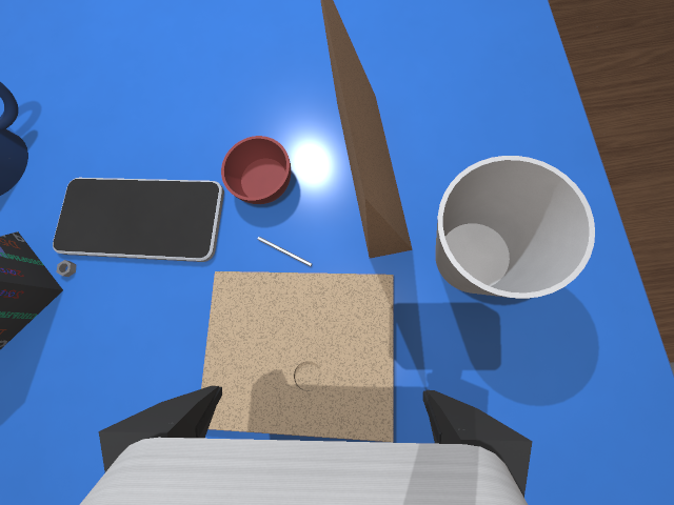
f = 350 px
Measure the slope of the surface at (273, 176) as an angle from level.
0 deg

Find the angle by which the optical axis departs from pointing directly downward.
14 deg

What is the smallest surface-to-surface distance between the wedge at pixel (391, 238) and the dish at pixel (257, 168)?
5.0 cm

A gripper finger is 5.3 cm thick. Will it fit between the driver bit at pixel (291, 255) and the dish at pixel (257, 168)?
Nope

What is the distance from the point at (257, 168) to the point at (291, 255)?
9.0 cm

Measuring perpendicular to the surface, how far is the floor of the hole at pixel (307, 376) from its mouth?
0.3 cm

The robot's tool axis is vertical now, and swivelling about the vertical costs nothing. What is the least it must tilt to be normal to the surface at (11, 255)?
90 deg

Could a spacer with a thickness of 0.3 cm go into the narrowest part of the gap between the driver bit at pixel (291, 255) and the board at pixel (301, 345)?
Yep

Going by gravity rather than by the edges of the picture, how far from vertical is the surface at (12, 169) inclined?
0 deg

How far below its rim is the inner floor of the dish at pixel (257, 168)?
2.4 cm

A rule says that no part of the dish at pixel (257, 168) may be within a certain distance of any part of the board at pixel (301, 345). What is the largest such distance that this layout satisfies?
5.8 cm

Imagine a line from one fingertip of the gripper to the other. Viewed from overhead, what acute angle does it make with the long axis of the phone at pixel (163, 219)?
3 deg

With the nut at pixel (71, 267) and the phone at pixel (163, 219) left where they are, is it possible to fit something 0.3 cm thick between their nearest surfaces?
Yep

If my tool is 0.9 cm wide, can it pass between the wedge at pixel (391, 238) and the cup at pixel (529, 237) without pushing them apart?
Yep

